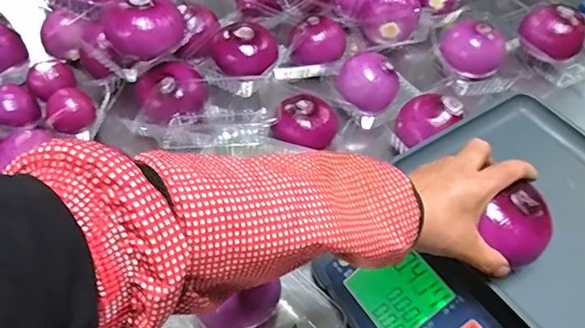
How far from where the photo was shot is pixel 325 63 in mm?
776

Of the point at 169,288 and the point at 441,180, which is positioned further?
the point at 441,180

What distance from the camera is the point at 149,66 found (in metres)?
0.694

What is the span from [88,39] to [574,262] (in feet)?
2.296

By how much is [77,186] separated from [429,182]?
283 millimetres

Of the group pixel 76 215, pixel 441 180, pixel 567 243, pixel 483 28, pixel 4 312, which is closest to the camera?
pixel 4 312

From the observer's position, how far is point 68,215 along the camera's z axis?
202 millimetres

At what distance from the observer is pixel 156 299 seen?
223 millimetres

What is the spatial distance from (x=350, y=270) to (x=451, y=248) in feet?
0.549

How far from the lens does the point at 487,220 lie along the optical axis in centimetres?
41.1

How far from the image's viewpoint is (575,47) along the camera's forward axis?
808 mm

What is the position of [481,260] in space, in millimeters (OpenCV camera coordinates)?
(157, 81, 397)

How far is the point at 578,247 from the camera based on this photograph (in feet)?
1.494

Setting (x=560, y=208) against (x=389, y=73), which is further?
(x=389, y=73)

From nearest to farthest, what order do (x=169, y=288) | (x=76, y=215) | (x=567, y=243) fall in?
1. (x=76, y=215)
2. (x=169, y=288)
3. (x=567, y=243)

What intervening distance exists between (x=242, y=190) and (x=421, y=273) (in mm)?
301

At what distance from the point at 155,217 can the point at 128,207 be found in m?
0.013

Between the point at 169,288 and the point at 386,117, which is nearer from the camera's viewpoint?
the point at 169,288

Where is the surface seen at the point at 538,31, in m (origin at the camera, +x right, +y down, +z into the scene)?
(0.404, -0.216, 0.816)

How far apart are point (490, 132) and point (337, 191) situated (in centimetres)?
30.5

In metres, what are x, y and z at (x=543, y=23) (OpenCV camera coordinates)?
(0.408, -0.228, 0.811)

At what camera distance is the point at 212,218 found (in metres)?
0.250

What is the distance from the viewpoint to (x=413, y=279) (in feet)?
1.639
